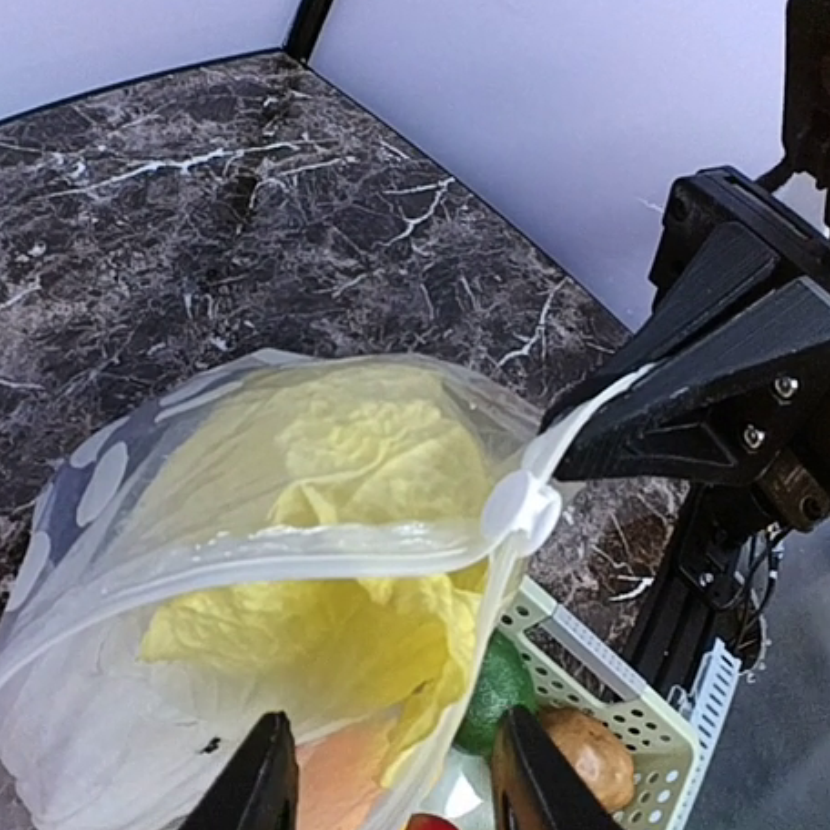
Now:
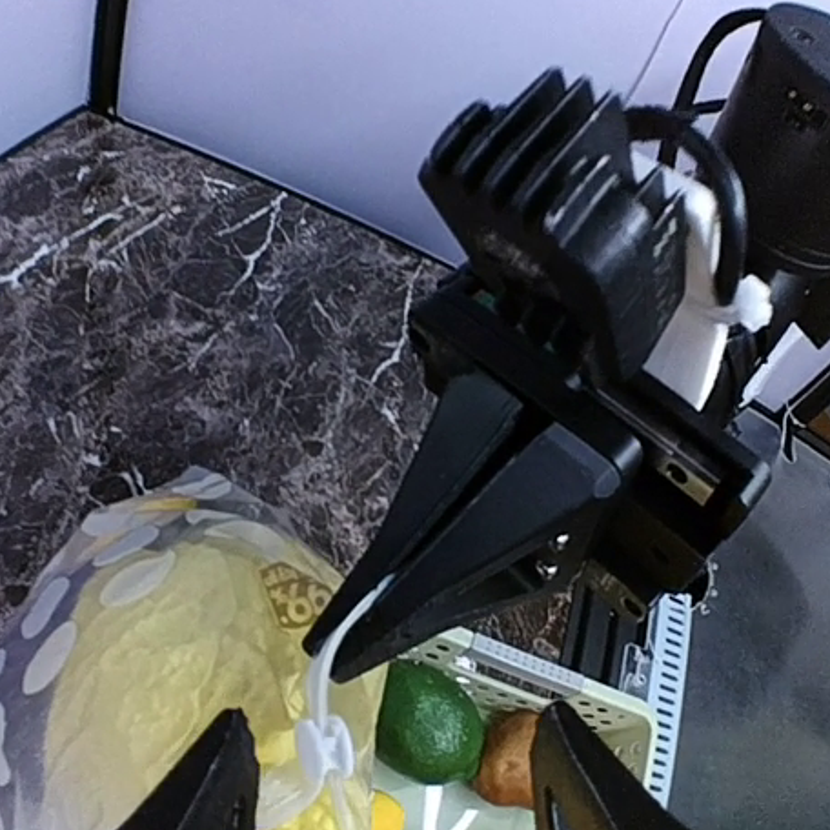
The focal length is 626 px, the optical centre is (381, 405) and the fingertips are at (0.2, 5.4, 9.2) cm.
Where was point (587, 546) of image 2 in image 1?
[795, 422]
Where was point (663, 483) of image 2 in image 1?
out of view
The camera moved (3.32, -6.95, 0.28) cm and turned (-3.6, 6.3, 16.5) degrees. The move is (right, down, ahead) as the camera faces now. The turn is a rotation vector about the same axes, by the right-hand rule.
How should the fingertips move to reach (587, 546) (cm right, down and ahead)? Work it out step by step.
Same point in image 1: (795, 422)
Lens distortion: too large to triangulate
Depth by eye ~ 15.1 cm
Right of the camera ~ 5.3 cm
Down from the camera ~ 3.6 cm
Offset = (right, down, depth) - fingertips = (5.3, 3.6, 15.1) - (0.2, 5.4, 9.2) = (5.1, -1.8, 5.9) cm
Is that point where the fingertips would close? no
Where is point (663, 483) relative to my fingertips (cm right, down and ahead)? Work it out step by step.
Same point in image 1: out of view, so can't triangulate
Depth by eye ~ 14.2 cm
Right of the camera ~ 6.9 cm
Down from the camera ~ 1.9 cm
Offset = (right, down, depth) - fingertips = (6.9, 1.9, 14.2) - (0.2, 5.4, 9.2) = (6.7, -3.5, 5.0) cm
Is that point where the fingertips would close? no
